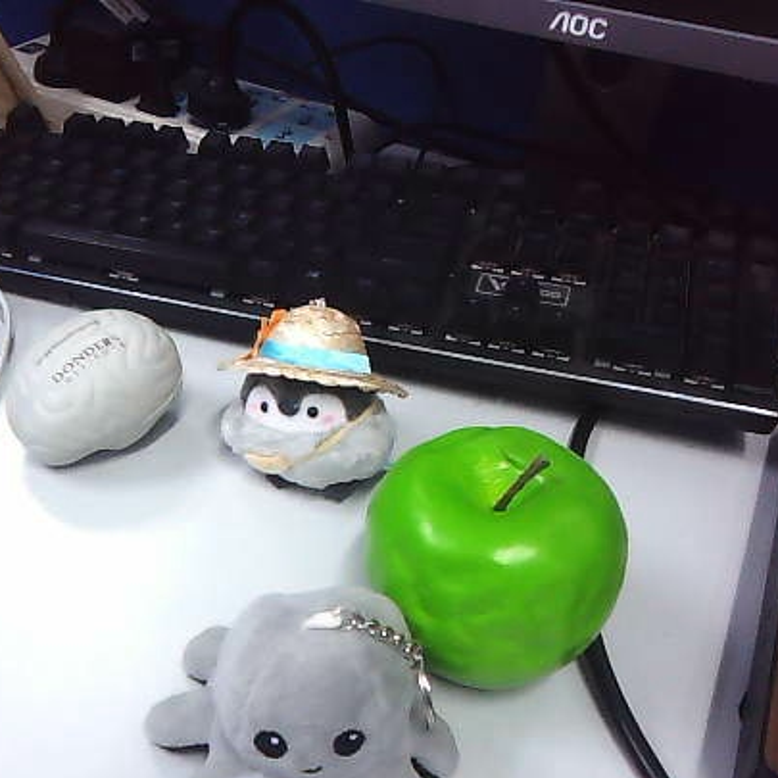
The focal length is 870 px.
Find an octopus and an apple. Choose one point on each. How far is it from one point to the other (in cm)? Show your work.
Octopus: pixel (310, 709), depth ≈ 22.6 cm
Apple: pixel (498, 536), depth ≈ 24.6 cm
Offset across the image ≈ 6.9 cm
Depth offset = 24.6 - 22.6 = 2.0 cm
Straight-line distance = √(offset across the image² + depth offset²) = √(6.9² + 2.0²) = 7.2 cm
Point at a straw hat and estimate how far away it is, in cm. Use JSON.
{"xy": [306, 344], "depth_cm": 32.4}
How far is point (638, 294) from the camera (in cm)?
38.7
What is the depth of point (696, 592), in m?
0.32
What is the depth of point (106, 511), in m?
0.34
